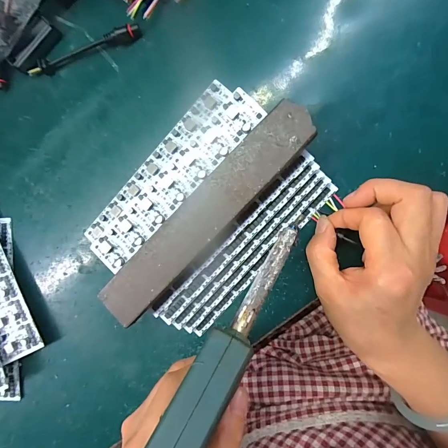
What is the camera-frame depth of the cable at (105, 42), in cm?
26.5
